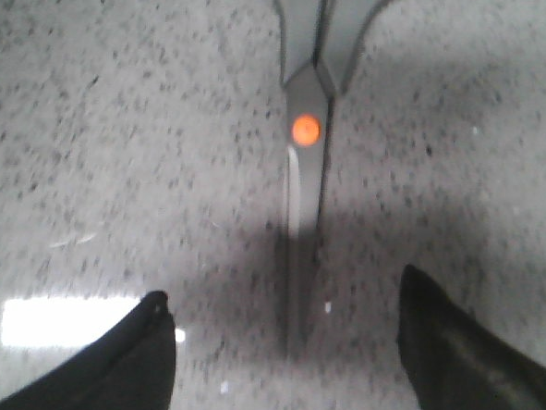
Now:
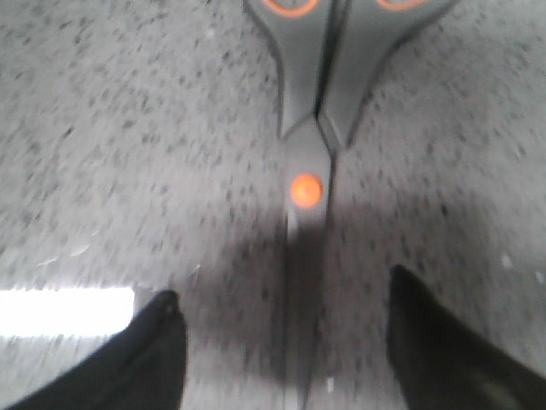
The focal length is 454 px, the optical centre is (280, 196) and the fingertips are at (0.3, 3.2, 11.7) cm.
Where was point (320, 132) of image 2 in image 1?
[318, 77]
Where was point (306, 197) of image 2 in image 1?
[306, 136]
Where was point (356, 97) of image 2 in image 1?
[349, 45]
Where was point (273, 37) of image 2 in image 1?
out of view
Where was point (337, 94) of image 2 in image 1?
[333, 44]
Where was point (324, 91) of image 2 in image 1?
[322, 40]
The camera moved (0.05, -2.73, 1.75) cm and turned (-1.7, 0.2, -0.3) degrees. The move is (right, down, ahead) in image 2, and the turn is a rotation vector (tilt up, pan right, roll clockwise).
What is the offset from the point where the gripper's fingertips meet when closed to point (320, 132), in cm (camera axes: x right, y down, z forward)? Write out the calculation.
Same point in image 1: (318, 77)
Lens distortion: small
With the camera's turn undone = (318, 77) rotated by (1.7, -0.2, 0.3) degrees = (317, 63)
Disparity in y = 63 - 132 = -69 px
Pixels from centre = 63 - 196 = -133 px
Depth = (focal length × move down - pixels from centre × move ahead) / disparity = (454 × (-2.73) - (-133) × 1.75) / (-69) = (-1239.42 - (-232.75)) / (-69) = -1006.67 / (-69) = 14.6 cm
Right of the camera = (x - centre x) × depth / focal length = (320 - 280) × 14.6 / 454 = 1.3 cm
Down from the camera = (y - centre y) × depth / focal length = (132 - 196) × 14.6 / 454 = -2.1 cm
Offset = (right, down, depth) - fingertips = (1.3, -2.1, 14.6) - (0.3, 3.2, 11.7) = (1.0, -5.3, 2.9) cm
If I closed now, would that point be between the fingertips? no
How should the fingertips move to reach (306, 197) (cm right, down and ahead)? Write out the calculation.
Same point in image 1: (306, 136)
Lens distortion: small
With the camera's turn undone = (306, 136) rotated by (1.7, -0.2, 0.3) degrees = (305, 122)
Disparity in y = 122 - 197 = -75 px
Pixels from centre = 122 - 196 = -74 px
Depth = (focal length × move down - pixels from centre × move ahead) / disparity = (454 × (-2.73) - (-74) × 1.75) / (-75) = (-1239.42 - (-129.5)) / (-75) = -1109.92 / (-75) = 14.8 cm
Right of the camera = (x - centre x) × depth / focal length = (306 - 280) × 14.8 / 454 = 0.8 cm
Down from the camera = (y - centre y) × depth / focal length = (197 - 196) × 14.8 / 454 = 0.0 cm
Offset = (right, down, depth) - fingertips = (0.8, 0.0, 14.8) - (0.3, 3.2, 11.7) = (0.5, -3.2, 3.1) cm
If I closed now, would that point be between the fingertips? no
